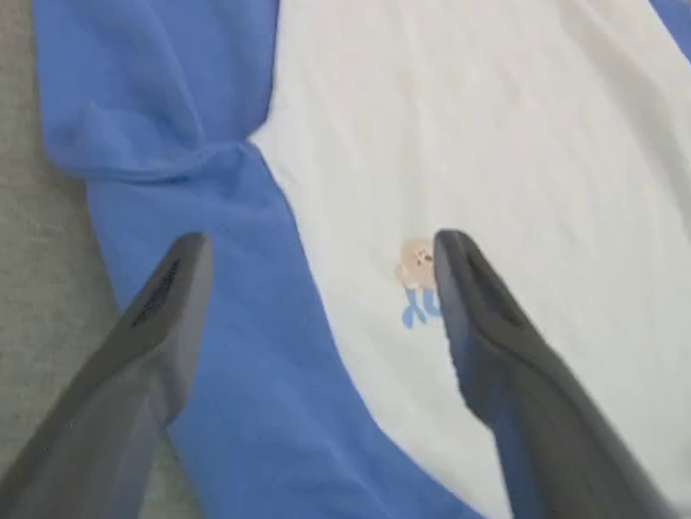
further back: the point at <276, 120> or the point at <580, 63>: the point at <580, 63>
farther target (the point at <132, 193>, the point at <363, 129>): the point at <363, 129>
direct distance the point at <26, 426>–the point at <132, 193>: 7.2 centimeters
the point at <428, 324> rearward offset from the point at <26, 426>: 6.5 centimeters
